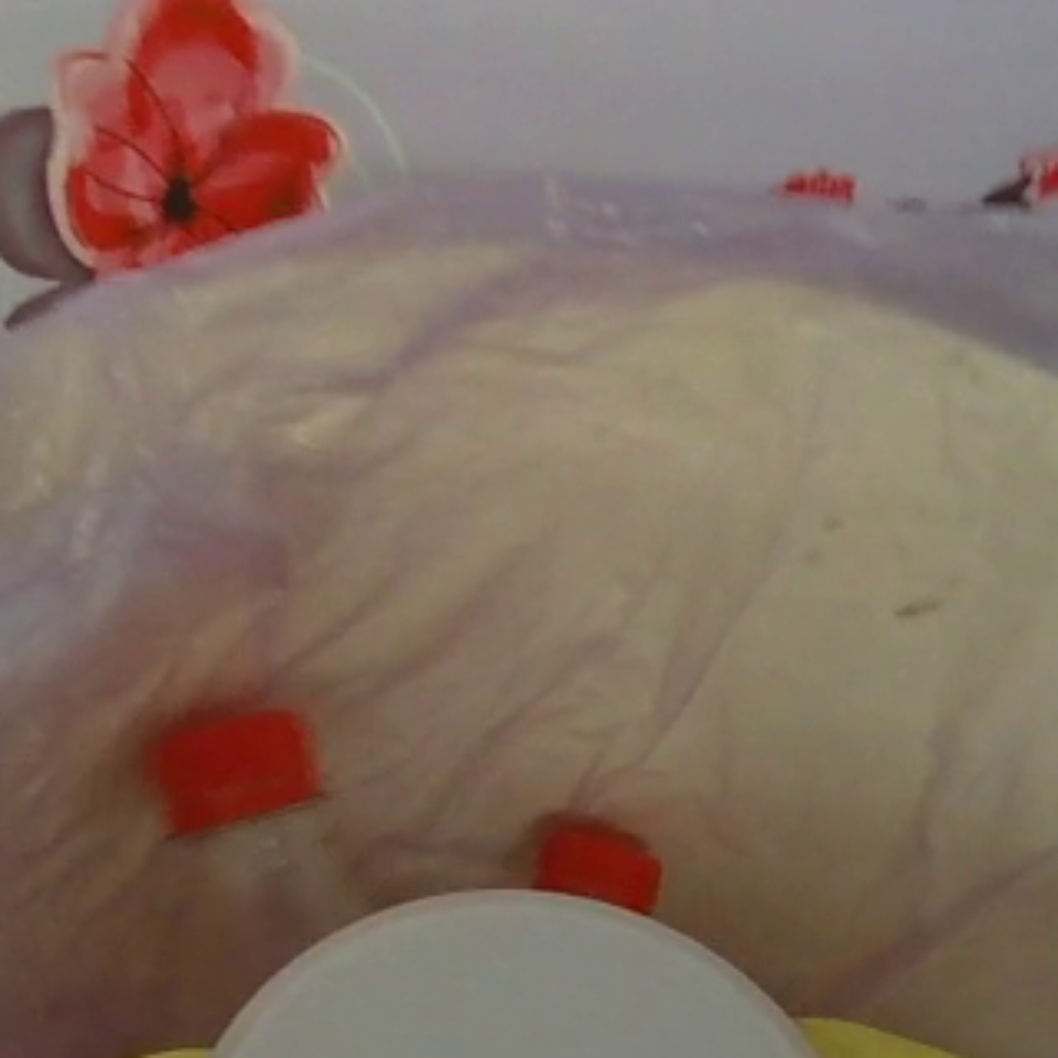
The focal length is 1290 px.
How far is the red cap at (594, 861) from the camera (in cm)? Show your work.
Physical span ≈ 2.9 cm
Endpoints: (540, 849), (659, 877)
Apparent span = √((659 − 540)² + (877 − 849)²) = 122 px
Depth = focal length × physical span / apparent span = 1290 × 2.9 / 122 = 30.7 cm
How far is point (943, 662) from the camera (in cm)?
24.7
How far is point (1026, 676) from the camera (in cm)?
23.8
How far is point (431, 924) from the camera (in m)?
0.076
